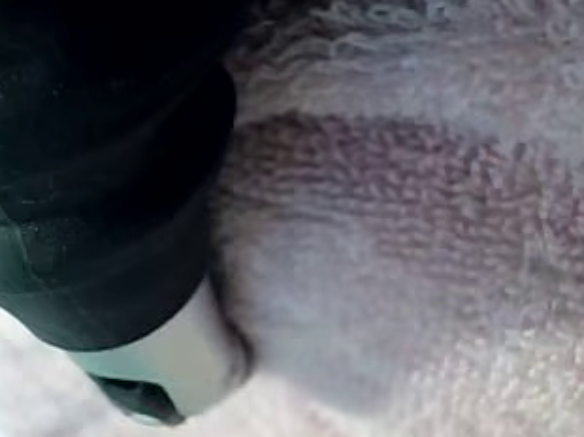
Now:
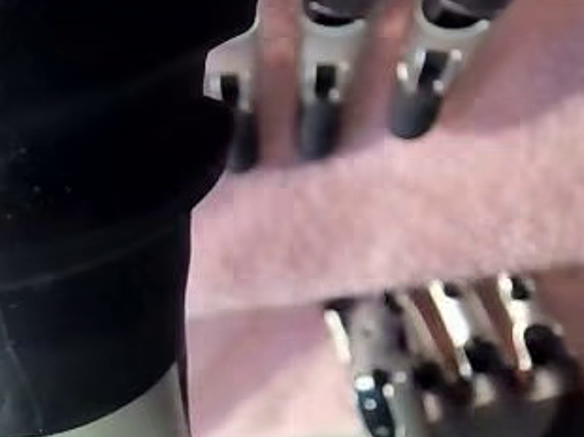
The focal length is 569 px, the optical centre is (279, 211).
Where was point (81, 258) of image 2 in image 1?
on the gripper
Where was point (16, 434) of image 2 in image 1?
on the gripper
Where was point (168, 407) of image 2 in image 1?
on the gripper
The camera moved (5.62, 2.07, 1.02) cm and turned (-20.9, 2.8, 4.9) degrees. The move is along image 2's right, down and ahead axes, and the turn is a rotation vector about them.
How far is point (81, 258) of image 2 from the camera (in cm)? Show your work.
In image 1: it moves with the camera, so can't triangulate
Depth ≈ 6.1 cm
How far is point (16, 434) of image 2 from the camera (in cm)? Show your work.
In image 1: it moves with the camera, so can't triangulate
Depth ≈ 7.5 cm
